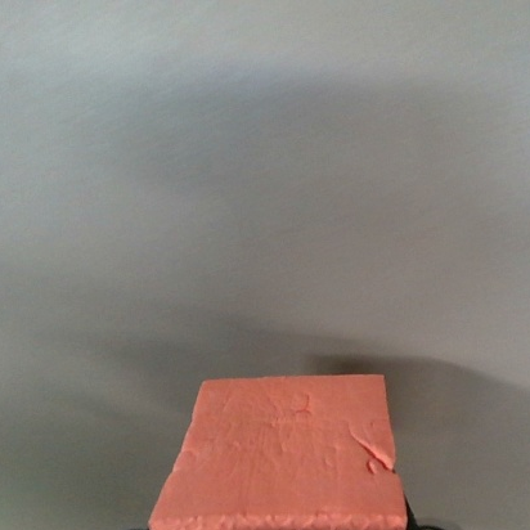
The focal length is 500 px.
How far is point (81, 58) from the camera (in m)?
0.191
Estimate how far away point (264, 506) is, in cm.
11.3
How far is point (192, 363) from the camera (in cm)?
22.4
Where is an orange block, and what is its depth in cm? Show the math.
Location: (279, 517)
Edge pixels: (159, 498), (401, 495)
Size in the image = √((401 − 159)² + (498 − 495)²) = 242 px
True size ≈ 5.7 cm
Distance from the camera = focal length × true size ÷ size in the image = 500 × 5.7 ÷ 242 = 11.8 cm
